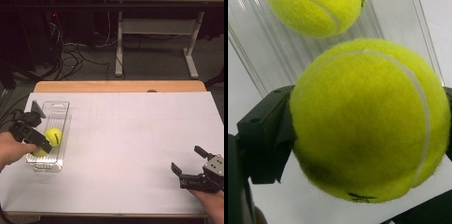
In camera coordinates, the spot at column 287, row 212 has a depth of 21.7 centimeters.
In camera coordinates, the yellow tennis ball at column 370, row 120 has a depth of 5.8 centimeters.
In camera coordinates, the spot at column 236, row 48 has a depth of 17.3 centimeters.
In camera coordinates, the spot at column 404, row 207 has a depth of 23.0 centimeters.
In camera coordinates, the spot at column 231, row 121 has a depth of 18.9 centimeters.
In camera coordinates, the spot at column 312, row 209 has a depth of 21.9 centimeters.
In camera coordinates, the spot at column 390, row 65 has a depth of 6.0 centimeters.
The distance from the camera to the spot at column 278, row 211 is 21.6 centimeters.
